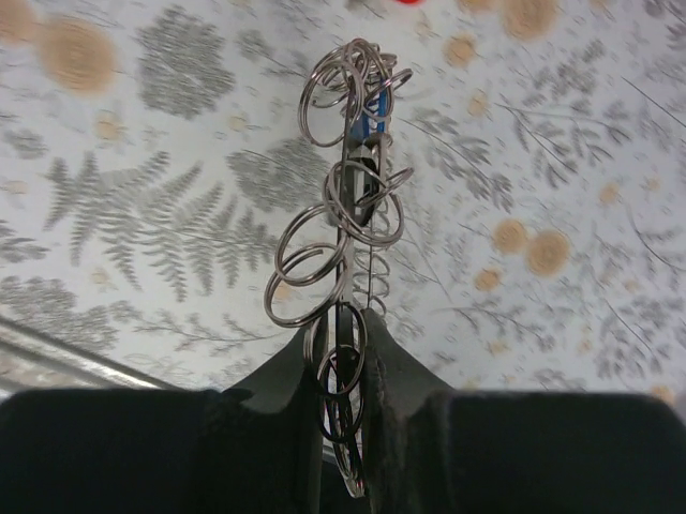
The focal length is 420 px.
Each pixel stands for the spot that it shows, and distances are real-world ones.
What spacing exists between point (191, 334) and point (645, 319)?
0.403 m

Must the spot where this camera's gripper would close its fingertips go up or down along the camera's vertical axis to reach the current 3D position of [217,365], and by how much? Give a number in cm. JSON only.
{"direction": "down", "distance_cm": 6.2}

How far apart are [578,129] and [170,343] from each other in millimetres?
347

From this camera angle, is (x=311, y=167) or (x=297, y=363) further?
(x=311, y=167)

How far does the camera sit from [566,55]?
0.295 metres

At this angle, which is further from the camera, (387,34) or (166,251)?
(166,251)

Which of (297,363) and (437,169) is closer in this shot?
(297,363)

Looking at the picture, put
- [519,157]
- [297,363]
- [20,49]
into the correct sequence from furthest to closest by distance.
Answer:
[519,157] > [20,49] > [297,363]

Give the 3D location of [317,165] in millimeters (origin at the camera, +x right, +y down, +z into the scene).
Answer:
(-20, -66, 289)

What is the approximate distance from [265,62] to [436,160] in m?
0.134

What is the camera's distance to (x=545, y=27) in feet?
0.939

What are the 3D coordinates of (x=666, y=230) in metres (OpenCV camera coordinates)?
(0.277, -0.027, 0.359)

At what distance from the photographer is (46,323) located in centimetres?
29.2

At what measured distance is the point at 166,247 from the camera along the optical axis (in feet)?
0.949

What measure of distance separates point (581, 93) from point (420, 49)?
5.06 inches

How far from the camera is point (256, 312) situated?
31.7 centimetres

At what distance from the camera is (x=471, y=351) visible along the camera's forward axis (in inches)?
14.34

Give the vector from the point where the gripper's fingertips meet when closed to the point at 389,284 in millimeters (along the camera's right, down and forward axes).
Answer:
(34, -1, 179)

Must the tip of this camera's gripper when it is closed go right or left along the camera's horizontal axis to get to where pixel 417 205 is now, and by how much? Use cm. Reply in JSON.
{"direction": "right", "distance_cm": 5.3}

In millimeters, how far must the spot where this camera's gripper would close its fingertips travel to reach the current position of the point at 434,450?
111

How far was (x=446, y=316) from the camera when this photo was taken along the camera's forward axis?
34.8 cm

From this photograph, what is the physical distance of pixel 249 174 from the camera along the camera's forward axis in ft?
0.929

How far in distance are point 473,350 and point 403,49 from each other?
246mm

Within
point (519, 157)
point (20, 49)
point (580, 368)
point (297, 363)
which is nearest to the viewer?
point (297, 363)

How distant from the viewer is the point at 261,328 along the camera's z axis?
0.322 metres

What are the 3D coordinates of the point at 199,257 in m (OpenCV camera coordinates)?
(-0.104, -0.003, 0.296)

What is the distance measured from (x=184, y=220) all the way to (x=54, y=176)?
8.2 cm
